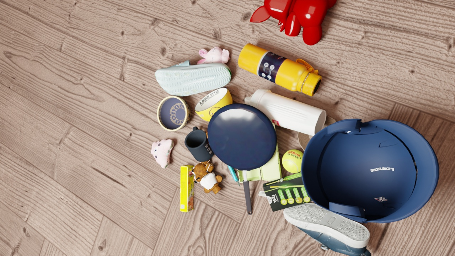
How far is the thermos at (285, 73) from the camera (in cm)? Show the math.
Edges: (241, 50), (319, 85)
Real size parallel to the image plane: about 24.0 cm
Size in the image = sqrt((319 - 241)^2 + (85 - 50)^2) = 85 px
Focal length: about 330 px
Depth = focal length * real size / size in the image = 330 * 24.0 / 85 = 93.2 cm
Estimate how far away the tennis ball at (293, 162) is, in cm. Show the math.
Edges: (292, 149), (292, 173)
Real size parallel to the image plane: about 6.6 cm
Size in the image = 173 - 149 = 24 px
Depth = focal length * real size / size in the image = 330 * 6.6 / 24 = 90.8 cm
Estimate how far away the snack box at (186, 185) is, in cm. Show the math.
Edges: (187, 165), (186, 212)
Real size parallel to the image plane: about 15.3 cm
Size in the image = sqrt((187 - 186)^2 + (212 - 165)^2) = 47 px
Depth = focal length * real size / size in the image = 330 * 15.3 / 47 = 107.4 cm
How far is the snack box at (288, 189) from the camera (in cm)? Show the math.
Edges: (258, 194), (302, 180)
Real size parallel to the image plane: about 12.9 cm
Size in the image = sqrt((302 - 258)^2 + (194 - 180)^2) = 46 px
Depth = focal length * real size / size in the image = 330 * 12.9 / 46 = 92.5 cm
